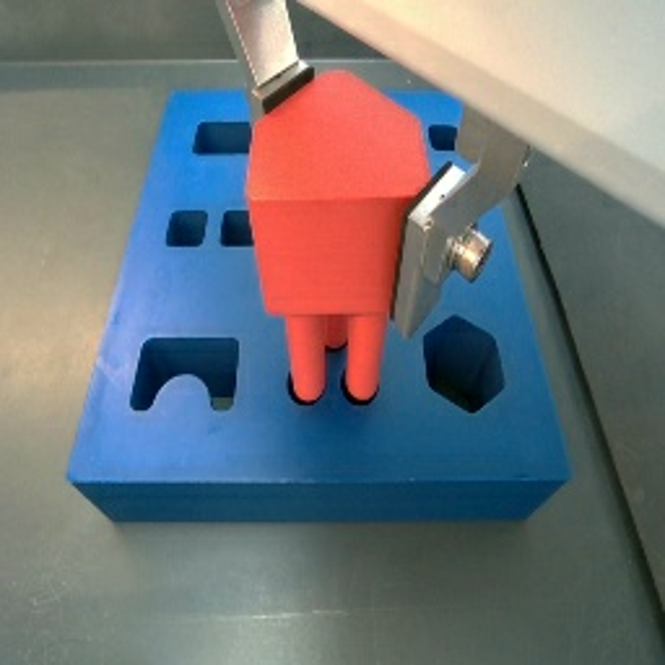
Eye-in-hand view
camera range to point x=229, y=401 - 25 cm
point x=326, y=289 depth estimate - 13 cm
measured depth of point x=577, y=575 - 21 cm
